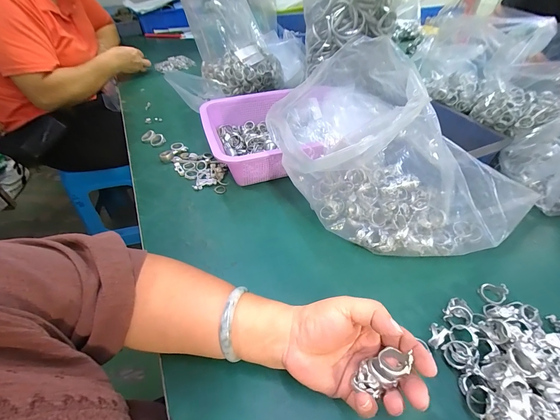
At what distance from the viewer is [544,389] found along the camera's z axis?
236 millimetres

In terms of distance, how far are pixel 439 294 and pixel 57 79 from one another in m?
0.965

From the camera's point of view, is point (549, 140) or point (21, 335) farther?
point (549, 140)

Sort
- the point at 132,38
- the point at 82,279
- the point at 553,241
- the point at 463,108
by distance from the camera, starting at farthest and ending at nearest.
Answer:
the point at 132,38
the point at 463,108
the point at 553,241
the point at 82,279

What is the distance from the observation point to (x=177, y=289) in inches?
10.36

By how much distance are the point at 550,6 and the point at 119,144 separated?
141.4 cm

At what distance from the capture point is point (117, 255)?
0.252 meters

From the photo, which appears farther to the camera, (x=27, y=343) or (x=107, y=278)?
(x=107, y=278)

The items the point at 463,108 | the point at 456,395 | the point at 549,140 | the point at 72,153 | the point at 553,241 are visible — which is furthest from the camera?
the point at 72,153

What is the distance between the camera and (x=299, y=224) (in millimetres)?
420

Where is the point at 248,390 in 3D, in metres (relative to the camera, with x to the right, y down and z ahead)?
(-0.031, 0.174, 0.261)

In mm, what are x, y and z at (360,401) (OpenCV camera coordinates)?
(61, 145, 205)

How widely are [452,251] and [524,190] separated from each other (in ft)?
0.446

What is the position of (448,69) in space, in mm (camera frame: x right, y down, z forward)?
(402, -335, 637)

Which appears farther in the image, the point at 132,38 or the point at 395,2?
the point at 132,38

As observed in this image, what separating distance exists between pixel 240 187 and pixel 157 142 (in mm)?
230

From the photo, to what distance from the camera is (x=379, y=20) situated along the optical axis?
0.568 meters

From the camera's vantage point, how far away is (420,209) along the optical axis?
1.266ft

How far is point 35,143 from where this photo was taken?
0.753 metres

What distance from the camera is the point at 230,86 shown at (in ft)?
2.129

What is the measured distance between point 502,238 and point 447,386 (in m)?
0.217

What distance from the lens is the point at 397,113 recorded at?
0.301 m

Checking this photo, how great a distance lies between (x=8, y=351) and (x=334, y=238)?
341mm
